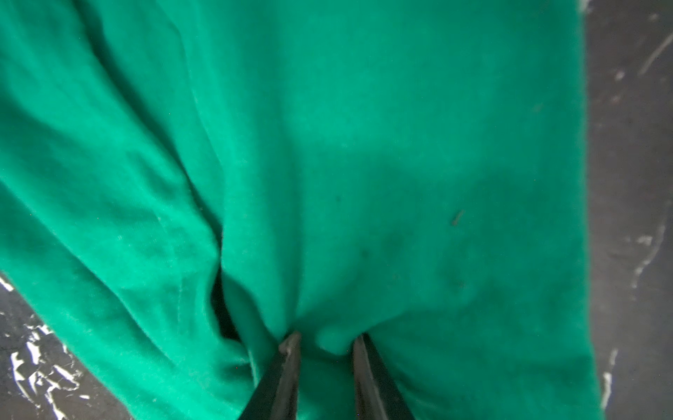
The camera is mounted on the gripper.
What's the camera depth reading for the cloth located at (328, 145), in inches?
3.0 inches
How far does the spot at pixel (573, 31) lie from the point of view of this shot, in inches?
2.5 inches
What is the direct line distance between the spot at pixel (252, 146) and the spot at pixel (573, 31), in inches?
3.7 inches
Please determine how far apart the cloth located at (328, 145) and the spot at pixel (586, 93) are. Measure in inches.
3.0 inches
